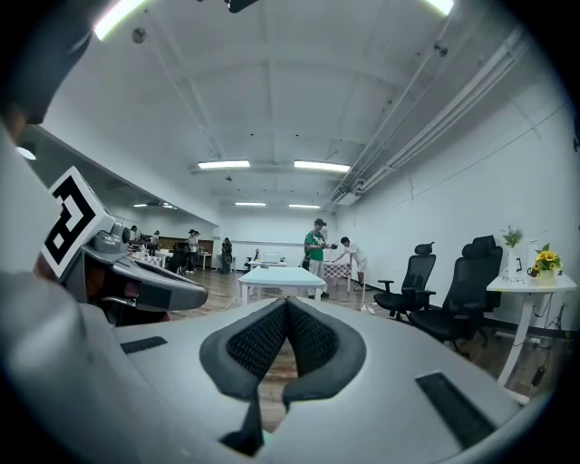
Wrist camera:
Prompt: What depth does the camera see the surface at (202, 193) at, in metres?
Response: That's 4.304 m.

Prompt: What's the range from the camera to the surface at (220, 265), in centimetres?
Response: Estimated at 535.9 cm.

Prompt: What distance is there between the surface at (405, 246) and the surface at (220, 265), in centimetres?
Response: roughly 625.1 cm

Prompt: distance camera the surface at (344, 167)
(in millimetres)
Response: 2573 mm.

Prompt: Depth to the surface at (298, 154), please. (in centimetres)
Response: Roughly 334.1 cm.

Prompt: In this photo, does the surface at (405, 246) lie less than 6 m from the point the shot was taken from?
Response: yes

